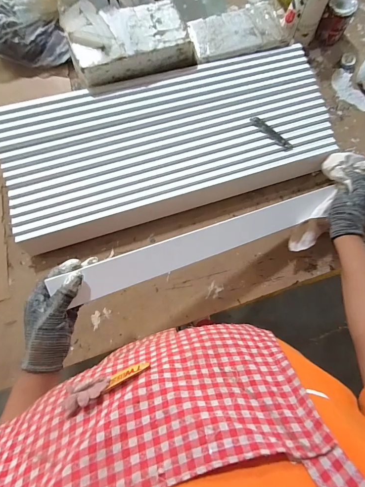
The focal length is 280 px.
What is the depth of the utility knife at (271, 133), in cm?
58.3
